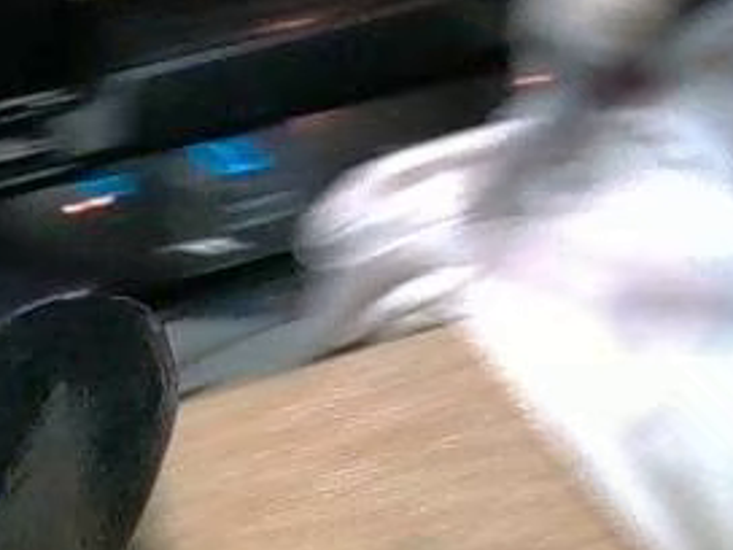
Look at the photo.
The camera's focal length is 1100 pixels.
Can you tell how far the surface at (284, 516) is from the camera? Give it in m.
About 0.243 m
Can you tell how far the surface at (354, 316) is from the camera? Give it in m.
About 0.255 m
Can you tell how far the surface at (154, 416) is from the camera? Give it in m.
About 0.102 m
